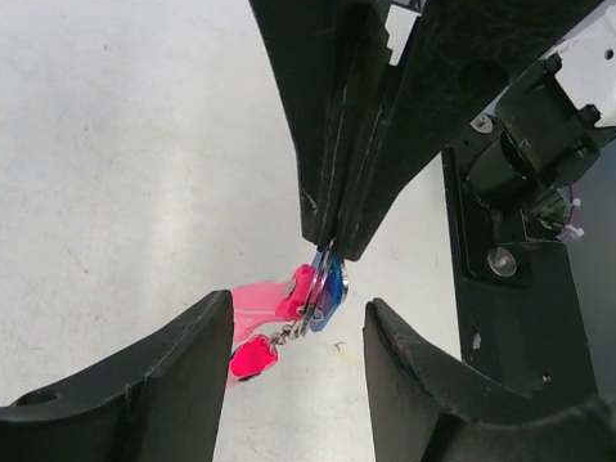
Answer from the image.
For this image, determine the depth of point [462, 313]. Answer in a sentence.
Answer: From the viewpoint of this photo, point [462, 313] is 41.8 cm away.
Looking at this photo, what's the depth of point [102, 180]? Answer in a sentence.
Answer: From where the picture was taken, point [102, 180] is about 37.0 cm away.
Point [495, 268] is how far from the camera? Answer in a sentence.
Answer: Point [495, 268] has a depth from the camera of 44.3 cm.
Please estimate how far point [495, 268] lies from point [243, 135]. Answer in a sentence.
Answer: The vector from point [495, 268] to point [243, 135] has a length of 24.8 cm.
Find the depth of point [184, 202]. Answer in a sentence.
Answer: The distance between the lens and point [184, 202] is 38.3 cm.
